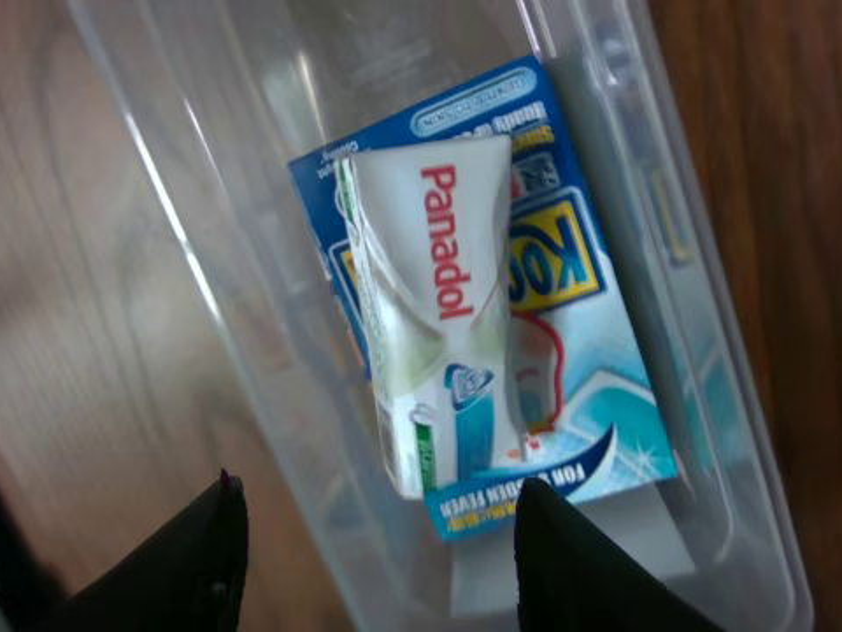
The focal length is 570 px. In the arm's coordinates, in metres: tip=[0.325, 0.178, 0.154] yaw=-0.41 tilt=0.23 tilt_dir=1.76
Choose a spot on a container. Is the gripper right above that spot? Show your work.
Container: pixel (248, 78)
Going straight down, the gripper lands at: (422, 344)
Offset right in the picture ≈ -0.081 m
Offset up in the picture ≈ 0.098 m
Picture right, in the arm's axes = (cos(yaw), sin(yaw)) = (cos(-0.41), sin(-0.41)) = (0.917, -0.399)
Picture up, in the arm's axes = (-sin(yaw), cos(yaw)) = (0.399, 0.917)
Move = offset right × picture right + offset up × picture up = -0.081 × (0.917, -0.399) + 0.098 × (0.399, 0.917) = (-0.035, 0.122) m
New position = tip + move = (0.325, 0.178) + (-0.035, 0.122) = (0.290, 0.300) m
Length of the move = √((-0.035)² + 0.122²) = 0.127 m
Lined up (within 0.02 m)? 0.127 ≥ 0.02, so no
